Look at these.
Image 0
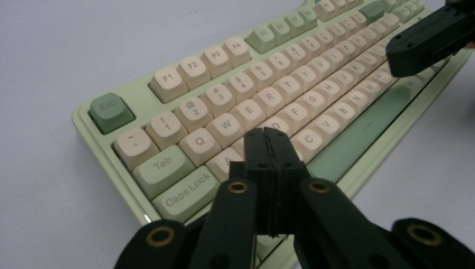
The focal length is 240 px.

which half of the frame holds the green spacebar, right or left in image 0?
Right.
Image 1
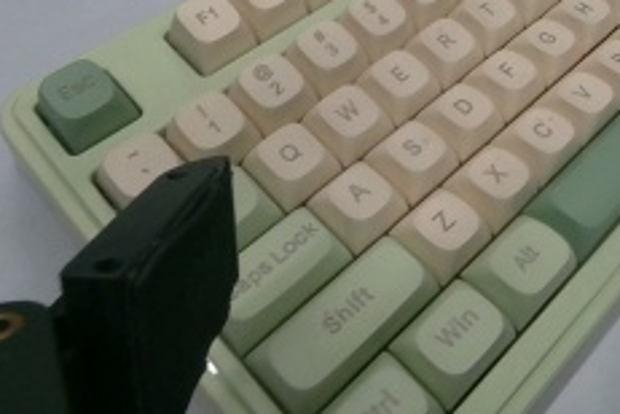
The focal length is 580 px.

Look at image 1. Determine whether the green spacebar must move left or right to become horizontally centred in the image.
Left.
